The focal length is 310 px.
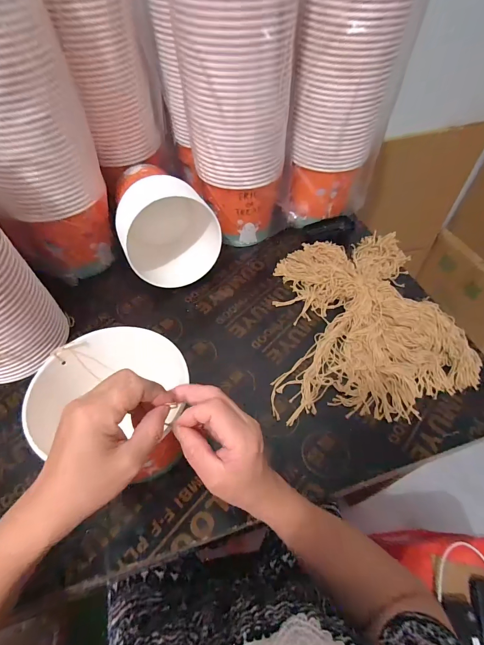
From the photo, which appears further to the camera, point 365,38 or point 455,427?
point 365,38

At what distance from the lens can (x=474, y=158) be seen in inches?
45.29

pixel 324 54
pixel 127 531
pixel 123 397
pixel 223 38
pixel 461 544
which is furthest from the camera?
pixel 461 544

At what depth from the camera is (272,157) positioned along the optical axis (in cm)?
56.2

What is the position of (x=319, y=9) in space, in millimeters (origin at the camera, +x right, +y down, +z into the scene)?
(108, -431, 483)

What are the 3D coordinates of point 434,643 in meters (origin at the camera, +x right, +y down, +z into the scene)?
(0.158, 0.265, 0.226)

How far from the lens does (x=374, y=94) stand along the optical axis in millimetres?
533

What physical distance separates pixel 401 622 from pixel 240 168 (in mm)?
624

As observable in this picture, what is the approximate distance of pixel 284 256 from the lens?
0.671 m

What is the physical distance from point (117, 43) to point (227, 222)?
307 mm

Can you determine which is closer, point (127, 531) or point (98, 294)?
point (127, 531)

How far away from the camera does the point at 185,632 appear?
25.5cm

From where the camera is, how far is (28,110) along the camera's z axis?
0.430 meters

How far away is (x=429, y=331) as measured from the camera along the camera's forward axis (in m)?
0.487

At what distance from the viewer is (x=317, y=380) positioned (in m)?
0.467

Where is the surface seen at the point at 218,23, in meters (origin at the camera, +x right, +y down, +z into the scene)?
(-0.029, -0.370, 0.434)

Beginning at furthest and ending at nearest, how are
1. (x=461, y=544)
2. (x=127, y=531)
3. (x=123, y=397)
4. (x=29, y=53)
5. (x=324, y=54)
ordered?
(x=461, y=544)
(x=324, y=54)
(x=29, y=53)
(x=127, y=531)
(x=123, y=397)

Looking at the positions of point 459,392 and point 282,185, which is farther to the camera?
point 282,185

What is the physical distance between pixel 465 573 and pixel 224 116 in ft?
3.000

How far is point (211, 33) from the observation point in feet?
1.459

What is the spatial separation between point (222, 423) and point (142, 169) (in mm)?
540

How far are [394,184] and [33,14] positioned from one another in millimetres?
1394

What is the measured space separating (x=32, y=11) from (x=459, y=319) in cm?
167.0
